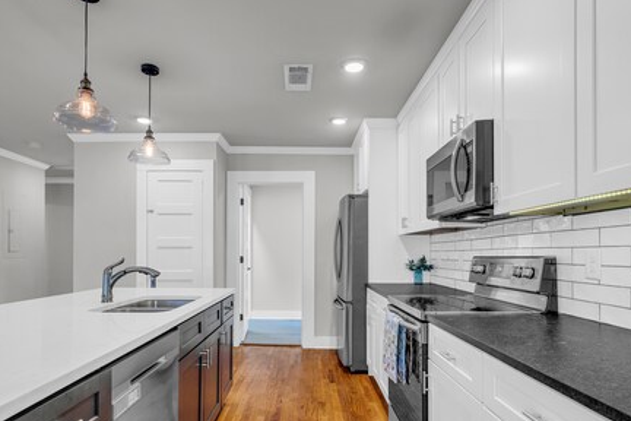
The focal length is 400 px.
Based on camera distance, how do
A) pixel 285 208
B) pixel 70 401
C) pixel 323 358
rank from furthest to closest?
pixel 285 208 > pixel 323 358 > pixel 70 401

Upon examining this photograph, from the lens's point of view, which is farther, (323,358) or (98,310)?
(323,358)

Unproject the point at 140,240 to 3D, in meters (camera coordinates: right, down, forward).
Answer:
(-1.97, 0.35, 4.47)

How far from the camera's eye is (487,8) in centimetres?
206

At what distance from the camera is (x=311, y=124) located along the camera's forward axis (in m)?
4.22

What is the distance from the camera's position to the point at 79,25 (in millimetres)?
2395

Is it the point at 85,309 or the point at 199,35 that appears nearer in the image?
the point at 85,309

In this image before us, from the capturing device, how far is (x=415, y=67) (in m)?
2.97

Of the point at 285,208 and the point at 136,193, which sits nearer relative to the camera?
the point at 136,193

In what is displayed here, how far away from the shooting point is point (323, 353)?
460cm

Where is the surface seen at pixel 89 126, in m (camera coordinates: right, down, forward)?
(-1.26, -0.46, 2.27)

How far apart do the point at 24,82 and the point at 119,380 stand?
120 inches

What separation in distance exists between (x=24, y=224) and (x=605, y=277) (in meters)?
6.55

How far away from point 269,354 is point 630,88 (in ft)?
13.6

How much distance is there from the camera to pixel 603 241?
157 cm

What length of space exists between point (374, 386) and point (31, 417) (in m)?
3.09

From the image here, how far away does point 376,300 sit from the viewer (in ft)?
10.7

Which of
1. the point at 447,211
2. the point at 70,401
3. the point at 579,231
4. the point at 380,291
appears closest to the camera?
the point at 70,401

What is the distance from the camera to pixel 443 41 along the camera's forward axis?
2.62 m

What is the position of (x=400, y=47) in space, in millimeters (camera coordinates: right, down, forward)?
(532, -1010, 2689)

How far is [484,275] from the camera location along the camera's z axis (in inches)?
92.3

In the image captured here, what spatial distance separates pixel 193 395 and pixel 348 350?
84.7 inches

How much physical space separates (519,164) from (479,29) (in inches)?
32.4
